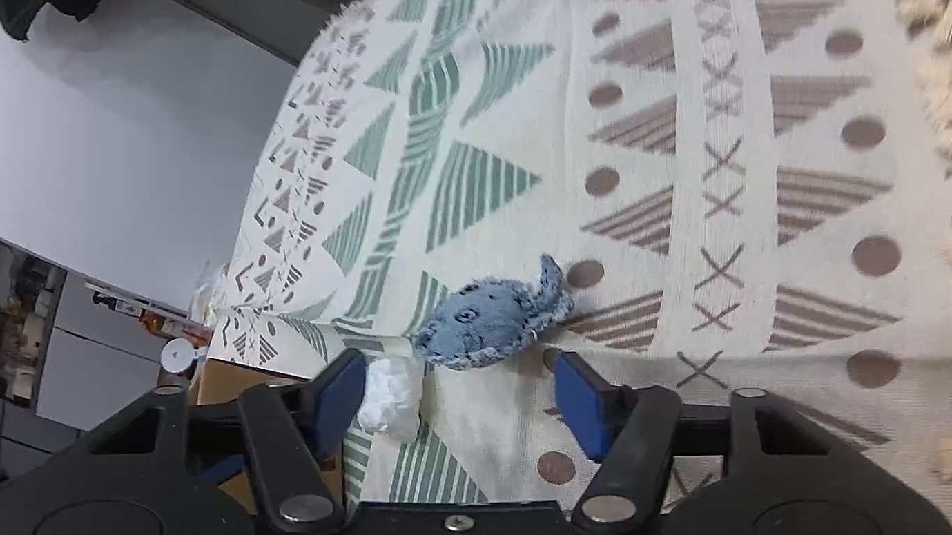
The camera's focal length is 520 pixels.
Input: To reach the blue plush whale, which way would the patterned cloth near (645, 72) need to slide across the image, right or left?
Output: Left.
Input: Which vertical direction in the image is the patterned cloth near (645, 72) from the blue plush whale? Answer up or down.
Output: Up.
